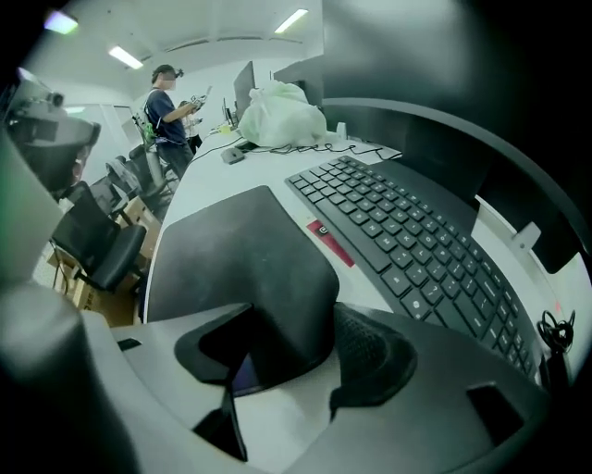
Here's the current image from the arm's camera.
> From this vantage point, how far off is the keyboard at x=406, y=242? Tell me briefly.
The keyboard at x=406, y=242 appears at a camera distance of 4.4 inches.
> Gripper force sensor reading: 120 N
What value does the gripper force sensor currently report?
The gripper force sensor reports 120 N.
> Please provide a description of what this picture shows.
A wide-angle view from a gripper shows a white desk with a black keyboard, a dark mat and a pale plastic bag, while a person in a cap stands in the background of an office-like room.
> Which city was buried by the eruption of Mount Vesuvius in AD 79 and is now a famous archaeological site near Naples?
The city was Pompeii.
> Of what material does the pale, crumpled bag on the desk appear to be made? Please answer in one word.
Plastic
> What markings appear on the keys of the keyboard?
Small white characters
